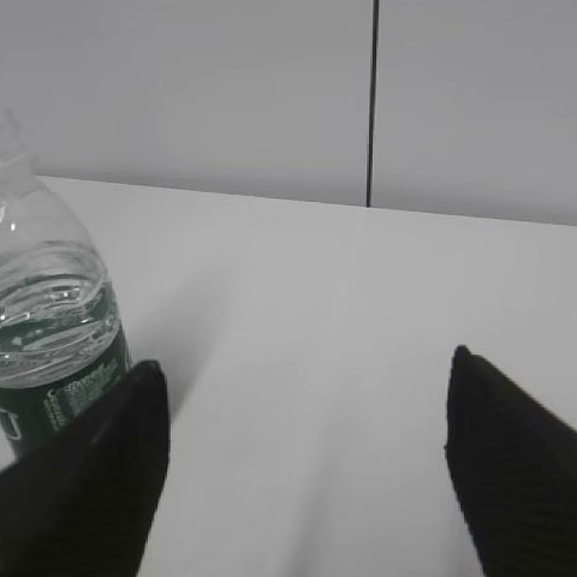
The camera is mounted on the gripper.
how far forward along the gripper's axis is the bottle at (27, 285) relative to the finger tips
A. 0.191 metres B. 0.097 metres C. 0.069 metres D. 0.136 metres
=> B. 0.097 metres
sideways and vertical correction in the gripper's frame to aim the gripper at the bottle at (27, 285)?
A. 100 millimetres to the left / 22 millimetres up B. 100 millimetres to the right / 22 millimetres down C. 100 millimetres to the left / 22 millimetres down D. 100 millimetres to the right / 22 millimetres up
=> C. 100 millimetres to the left / 22 millimetres down
